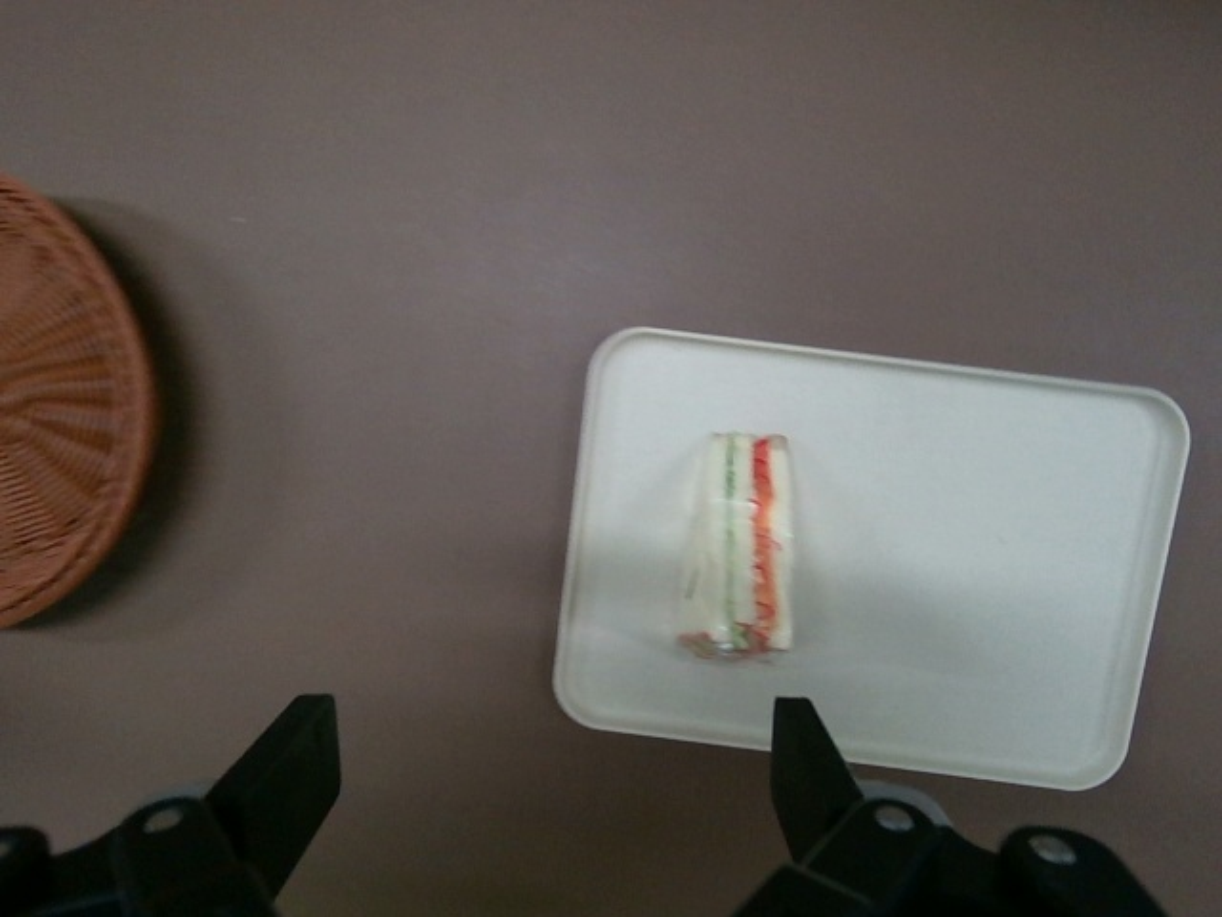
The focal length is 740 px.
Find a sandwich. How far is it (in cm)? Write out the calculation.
Position in the image: (739, 543)
Edges: (735, 652), (740, 434)
Apparent size = sqrt((740 - 735)**2 + (652 - 434)**2) = 218 px
True size ~ 13.5 cm
Distance from the camera = focal length * true size / apparent size = 740 * 13.5 / 218 = 45.8 cm
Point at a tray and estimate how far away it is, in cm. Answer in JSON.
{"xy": [993, 554], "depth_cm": 47.4}
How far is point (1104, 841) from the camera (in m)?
0.487
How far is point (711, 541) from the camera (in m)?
0.462
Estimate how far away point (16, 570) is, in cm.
47.7
